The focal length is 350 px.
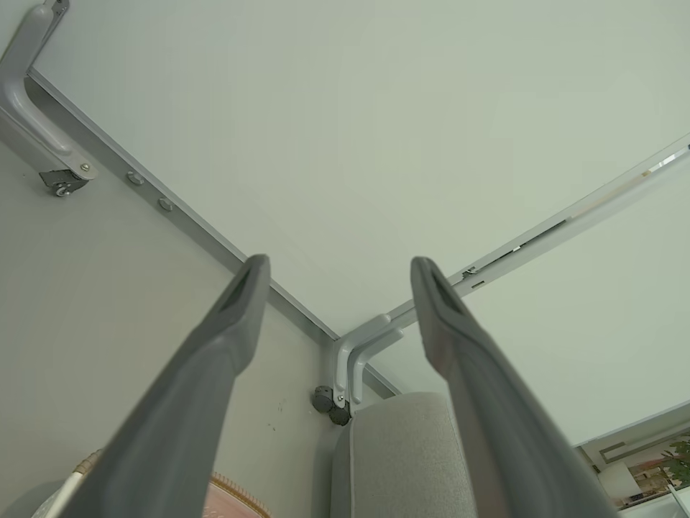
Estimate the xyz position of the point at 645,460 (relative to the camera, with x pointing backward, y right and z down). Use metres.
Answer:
(-3.930, 3.350, 2.240)

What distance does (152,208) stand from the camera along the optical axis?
789 mm

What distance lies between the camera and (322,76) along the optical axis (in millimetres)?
634

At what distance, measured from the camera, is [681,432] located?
12.500ft

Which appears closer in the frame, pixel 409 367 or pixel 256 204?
pixel 256 204

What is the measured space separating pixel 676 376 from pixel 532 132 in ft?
3.369

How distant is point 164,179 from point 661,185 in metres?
1.078

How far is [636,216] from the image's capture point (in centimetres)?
81.2

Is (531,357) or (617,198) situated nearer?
(617,198)

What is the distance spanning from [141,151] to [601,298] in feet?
3.843

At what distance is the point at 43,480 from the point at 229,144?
23.61 inches

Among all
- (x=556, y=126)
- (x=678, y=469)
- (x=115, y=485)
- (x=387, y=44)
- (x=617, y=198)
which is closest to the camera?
(x=115, y=485)

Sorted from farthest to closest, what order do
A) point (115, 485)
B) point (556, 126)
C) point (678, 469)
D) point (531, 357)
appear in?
point (678, 469), point (531, 357), point (556, 126), point (115, 485)

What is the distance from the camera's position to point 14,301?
0.469 m

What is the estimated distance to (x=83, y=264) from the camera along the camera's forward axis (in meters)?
0.583

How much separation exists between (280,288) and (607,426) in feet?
4.182

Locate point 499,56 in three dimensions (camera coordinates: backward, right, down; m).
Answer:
(-0.623, 0.276, -0.362)

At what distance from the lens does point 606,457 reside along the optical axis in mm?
4046

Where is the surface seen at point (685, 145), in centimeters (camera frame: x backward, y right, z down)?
(-71.8, 70.4, -23.4)

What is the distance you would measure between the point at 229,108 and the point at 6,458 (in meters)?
0.621

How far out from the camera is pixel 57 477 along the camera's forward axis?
1.353ft

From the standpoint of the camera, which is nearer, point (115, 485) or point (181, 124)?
point (115, 485)

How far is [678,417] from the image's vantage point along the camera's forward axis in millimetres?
3655
